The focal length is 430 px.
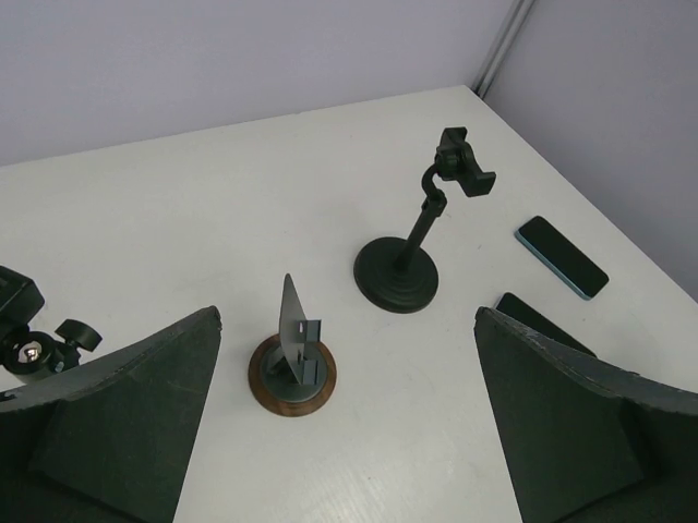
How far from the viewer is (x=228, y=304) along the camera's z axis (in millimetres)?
486

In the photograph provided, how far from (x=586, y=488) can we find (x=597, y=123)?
83.5 cm

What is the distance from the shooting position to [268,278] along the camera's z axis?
51.8 centimetres

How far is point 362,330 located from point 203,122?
0.386 m

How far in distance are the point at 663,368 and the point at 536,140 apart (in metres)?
0.491

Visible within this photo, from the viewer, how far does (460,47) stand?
2.608ft

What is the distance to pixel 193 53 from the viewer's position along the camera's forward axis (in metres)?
0.537

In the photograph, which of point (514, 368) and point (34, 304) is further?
point (34, 304)

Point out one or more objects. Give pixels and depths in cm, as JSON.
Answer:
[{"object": "small phone stand", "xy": [291, 365], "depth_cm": 35.8}, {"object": "tall black stand", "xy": [398, 272], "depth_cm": 54.5}, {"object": "knob", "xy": [77, 333], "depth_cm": 28.8}, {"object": "blue-edged phone", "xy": [562, 256], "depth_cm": 64.4}]

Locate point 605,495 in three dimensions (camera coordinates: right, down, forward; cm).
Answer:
(4.4, 4.0, 7.4)

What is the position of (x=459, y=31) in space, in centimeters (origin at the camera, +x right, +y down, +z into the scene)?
(19.4, -42.6, 76.2)

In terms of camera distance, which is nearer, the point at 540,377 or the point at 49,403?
the point at 49,403

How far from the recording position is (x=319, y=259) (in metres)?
0.550

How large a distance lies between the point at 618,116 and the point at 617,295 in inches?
12.47

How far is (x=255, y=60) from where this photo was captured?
1.942 feet

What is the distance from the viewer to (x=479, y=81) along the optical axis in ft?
2.965

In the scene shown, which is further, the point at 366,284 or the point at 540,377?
the point at 366,284

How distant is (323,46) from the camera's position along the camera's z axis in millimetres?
633
